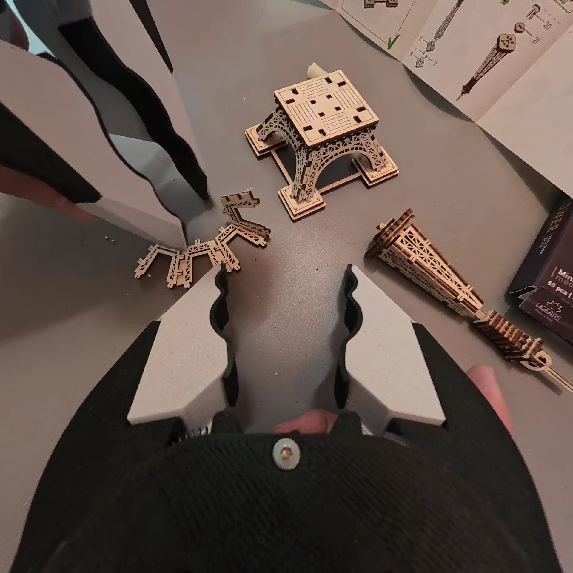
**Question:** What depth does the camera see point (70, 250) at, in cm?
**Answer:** 16.2 cm or so.

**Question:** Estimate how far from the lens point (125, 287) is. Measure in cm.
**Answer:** That's 15.4 cm.

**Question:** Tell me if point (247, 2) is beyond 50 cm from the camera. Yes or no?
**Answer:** no

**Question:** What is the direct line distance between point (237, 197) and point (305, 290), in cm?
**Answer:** It comes to 6.8 cm.

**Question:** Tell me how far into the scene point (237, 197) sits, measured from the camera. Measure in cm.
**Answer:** The depth is 13.8 cm.

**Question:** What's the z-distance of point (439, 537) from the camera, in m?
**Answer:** Approximately 0.040 m.

